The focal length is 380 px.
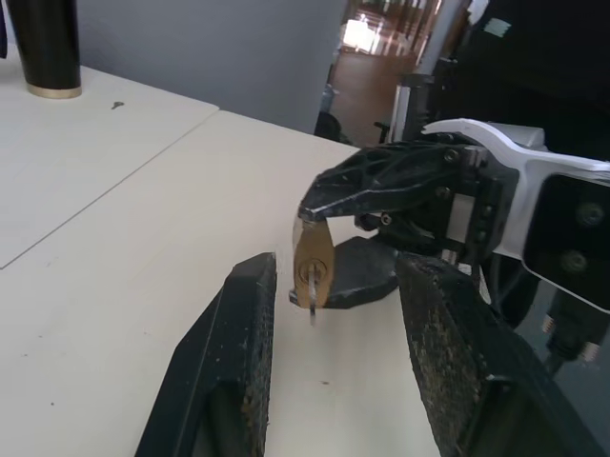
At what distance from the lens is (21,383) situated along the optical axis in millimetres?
198

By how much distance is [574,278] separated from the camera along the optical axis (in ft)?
0.42

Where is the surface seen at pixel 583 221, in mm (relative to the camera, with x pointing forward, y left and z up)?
(124, -94, 3)

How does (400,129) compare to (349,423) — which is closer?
(400,129)

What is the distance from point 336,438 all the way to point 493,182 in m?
0.17

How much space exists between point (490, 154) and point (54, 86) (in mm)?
563

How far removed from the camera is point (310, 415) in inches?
8.78

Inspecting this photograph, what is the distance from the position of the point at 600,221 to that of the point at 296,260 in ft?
0.33

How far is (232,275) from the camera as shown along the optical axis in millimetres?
98

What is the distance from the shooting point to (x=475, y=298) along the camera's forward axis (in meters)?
0.07

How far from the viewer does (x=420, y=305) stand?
0.08 m

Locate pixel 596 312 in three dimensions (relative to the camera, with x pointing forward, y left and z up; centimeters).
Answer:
(14.1, -11.1, -3.1)

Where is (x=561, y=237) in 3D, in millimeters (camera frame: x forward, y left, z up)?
(129, -90, -2)

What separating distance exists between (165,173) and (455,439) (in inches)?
15.96

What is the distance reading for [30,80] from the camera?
0.49 metres

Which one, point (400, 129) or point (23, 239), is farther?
point (23, 239)

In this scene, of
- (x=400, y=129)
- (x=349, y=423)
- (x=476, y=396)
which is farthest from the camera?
(x=349, y=423)

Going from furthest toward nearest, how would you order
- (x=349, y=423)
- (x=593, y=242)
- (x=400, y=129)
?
(x=349, y=423) → (x=400, y=129) → (x=593, y=242)

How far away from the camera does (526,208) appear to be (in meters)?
0.14

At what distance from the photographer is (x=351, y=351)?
0.27 metres

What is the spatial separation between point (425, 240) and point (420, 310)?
8.0 centimetres

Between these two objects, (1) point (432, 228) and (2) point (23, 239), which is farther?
(2) point (23, 239)

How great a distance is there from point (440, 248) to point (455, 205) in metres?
0.02
